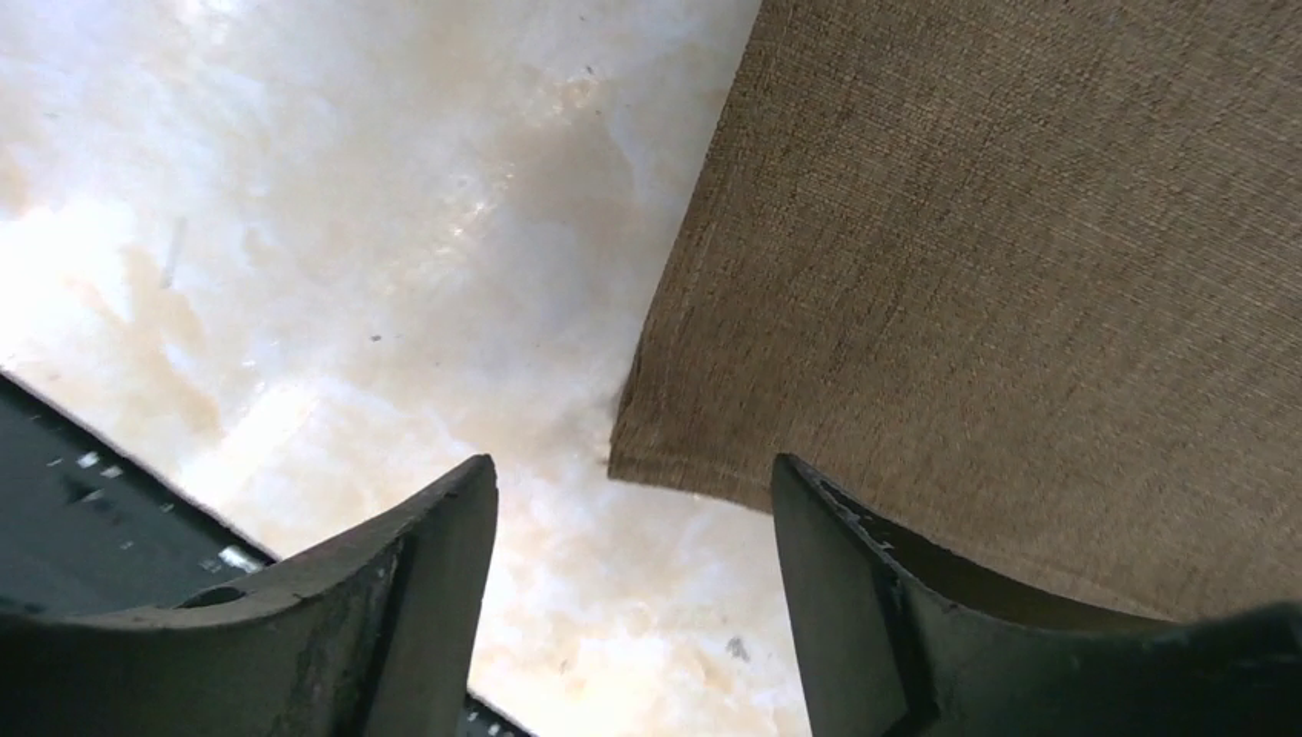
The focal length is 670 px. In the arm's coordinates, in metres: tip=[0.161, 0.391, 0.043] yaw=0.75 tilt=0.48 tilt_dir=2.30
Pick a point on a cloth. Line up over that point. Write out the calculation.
Cloth: at (978, 306)
Spot straight below the gripper: (634, 411)
Error right in the image ≈ 0.085 m
Error up in the image ≈ 0.031 m
Image right, in the arm's axes = (cos(yaw), sin(yaw)) = (cos(0.75), sin(0.75)) = (0.732, 0.682)
Image up, in the arm's axes = (-sin(yaw), cos(yaw)) = (-0.682, 0.732)
Move = error right × image right + error up × image up = 0.085 × (0.732, 0.682) + 0.031 × (-0.682, 0.732) = (0.041, 0.081) m
New position = tip + move = (0.161, 0.391) + (0.041, 0.081) = (0.202, 0.472) m
Length of the move = √(0.041² + 0.081²) = 0.091 m
Lined up already (within 0.02 m)? 0.091 ≥ 0.02, so no
